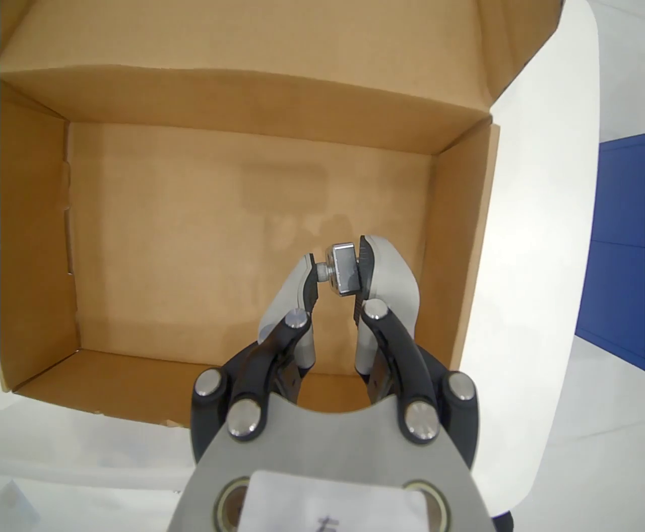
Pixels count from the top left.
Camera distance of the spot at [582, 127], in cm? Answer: 20.8
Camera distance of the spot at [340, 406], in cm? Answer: 18.6
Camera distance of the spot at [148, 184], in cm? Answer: 18.6
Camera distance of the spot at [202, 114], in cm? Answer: 16.5
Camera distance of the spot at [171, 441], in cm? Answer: 22.9
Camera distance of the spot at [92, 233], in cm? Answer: 18.7
